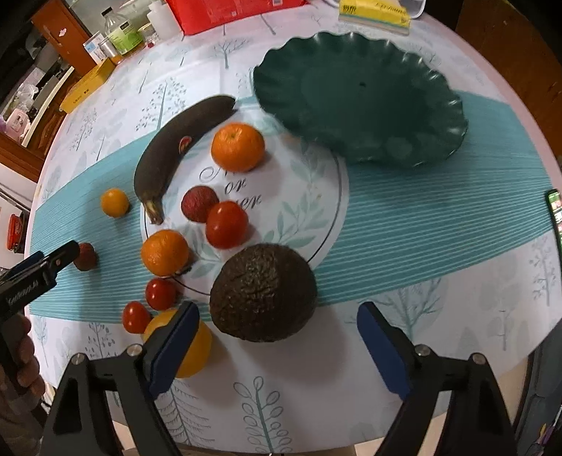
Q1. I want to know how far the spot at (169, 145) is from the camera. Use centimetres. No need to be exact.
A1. approx. 19 cm

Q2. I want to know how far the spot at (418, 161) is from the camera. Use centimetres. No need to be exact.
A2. approx. 15 cm

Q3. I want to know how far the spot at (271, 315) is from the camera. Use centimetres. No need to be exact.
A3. approx. 11 cm

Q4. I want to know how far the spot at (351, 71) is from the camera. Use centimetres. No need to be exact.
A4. approx. 22 cm

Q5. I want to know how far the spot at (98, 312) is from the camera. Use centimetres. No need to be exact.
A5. approx. 18 cm

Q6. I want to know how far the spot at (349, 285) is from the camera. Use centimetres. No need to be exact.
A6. approx. 16 cm

